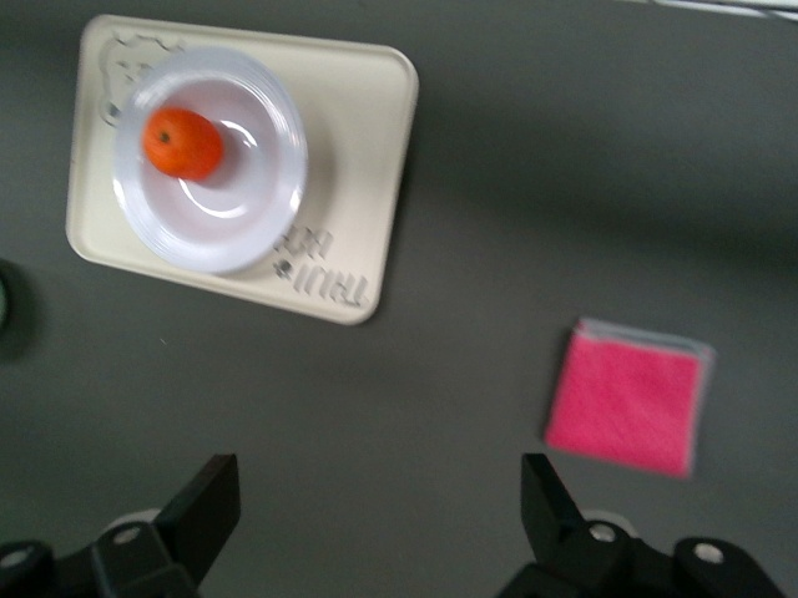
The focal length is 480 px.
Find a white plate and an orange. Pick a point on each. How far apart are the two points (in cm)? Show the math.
White plate: at (215, 224), depth ≈ 52.6 cm
Orange: at (181, 142), depth ≈ 45.7 cm
Difference in the image plane ≈ 6.8 cm
Depth difference = 52.6 - 45.7 = 6.9 cm
Distance = √(difference in the image plane² + depth difference²) = √(6.8² + 6.9²) = 9.7 cm
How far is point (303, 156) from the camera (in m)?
0.465
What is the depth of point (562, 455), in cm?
46.4
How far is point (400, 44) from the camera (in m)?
0.464
